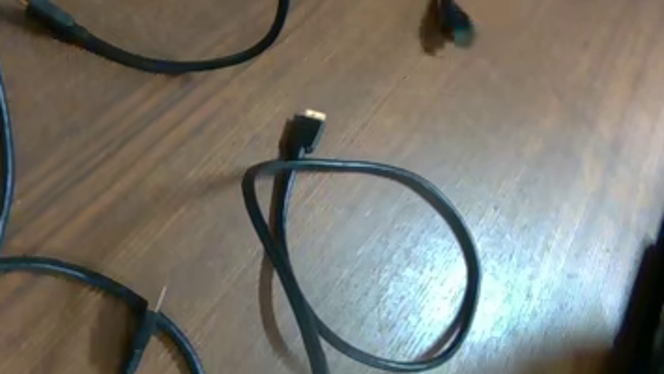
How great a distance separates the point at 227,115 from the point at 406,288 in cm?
14.3

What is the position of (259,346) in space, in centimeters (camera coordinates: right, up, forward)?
(-3.7, -8.0, 29.9)

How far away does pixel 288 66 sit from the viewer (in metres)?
0.376

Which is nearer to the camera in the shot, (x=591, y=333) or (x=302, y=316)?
(x=302, y=316)

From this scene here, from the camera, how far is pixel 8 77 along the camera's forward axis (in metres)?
0.296

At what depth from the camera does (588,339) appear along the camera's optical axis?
404mm

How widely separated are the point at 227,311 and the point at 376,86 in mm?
183

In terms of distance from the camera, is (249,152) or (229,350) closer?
(229,350)

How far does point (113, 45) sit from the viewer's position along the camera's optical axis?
326 millimetres

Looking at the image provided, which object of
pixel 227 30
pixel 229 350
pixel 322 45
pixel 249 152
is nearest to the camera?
pixel 229 350

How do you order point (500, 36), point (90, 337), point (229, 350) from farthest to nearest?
point (500, 36) → point (229, 350) → point (90, 337)

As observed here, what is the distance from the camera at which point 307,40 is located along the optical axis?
39.1cm

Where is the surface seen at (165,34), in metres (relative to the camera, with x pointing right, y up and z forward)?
(-0.092, 0.084, 0.345)

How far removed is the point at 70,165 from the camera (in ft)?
0.959

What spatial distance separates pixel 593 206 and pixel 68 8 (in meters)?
0.377

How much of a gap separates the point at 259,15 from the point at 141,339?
20.9cm

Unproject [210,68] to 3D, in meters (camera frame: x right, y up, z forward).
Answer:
(-0.068, 0.066, 0.348)

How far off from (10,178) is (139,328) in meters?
0.087

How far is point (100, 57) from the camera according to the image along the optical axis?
322 mm

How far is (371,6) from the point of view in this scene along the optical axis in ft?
1.408

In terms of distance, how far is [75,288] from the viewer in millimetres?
271

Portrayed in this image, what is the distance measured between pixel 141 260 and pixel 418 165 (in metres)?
0.186

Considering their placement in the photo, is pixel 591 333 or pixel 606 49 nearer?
pixel 591 333
